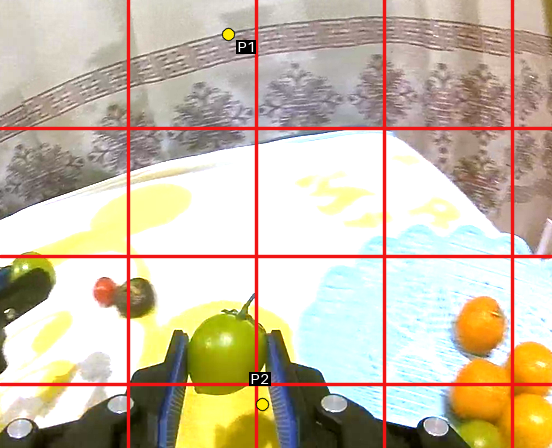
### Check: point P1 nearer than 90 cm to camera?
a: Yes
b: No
a: Yes

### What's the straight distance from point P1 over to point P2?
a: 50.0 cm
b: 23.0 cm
a: 50.0 cm

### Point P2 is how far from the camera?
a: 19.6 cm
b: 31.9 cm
a: 19.6 cm

